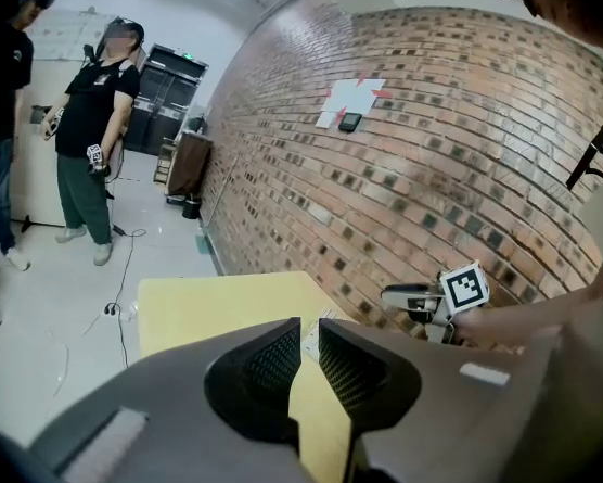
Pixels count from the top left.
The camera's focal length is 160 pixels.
the spot at (168, 239) depth from viewpoint = 145.2 cm.
deeper object, the spot at (362, 254) vs the spot at (285, 213) = The spot at (285, 213).
distance from the spot at (168, 239) to the spot at (249, 166) = 116.9 cm.
deeper of the spot at (281, 178) and the spot at (376, 139) = The spot at (281, 178).
